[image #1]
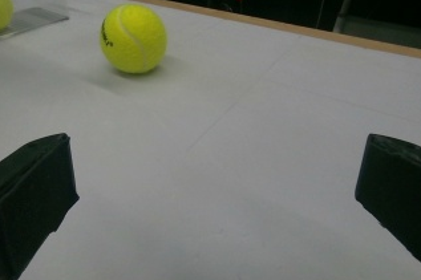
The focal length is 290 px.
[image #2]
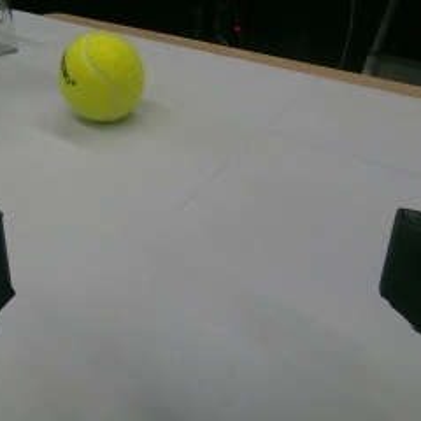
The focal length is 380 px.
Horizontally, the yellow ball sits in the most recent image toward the left.
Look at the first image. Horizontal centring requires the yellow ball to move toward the right.
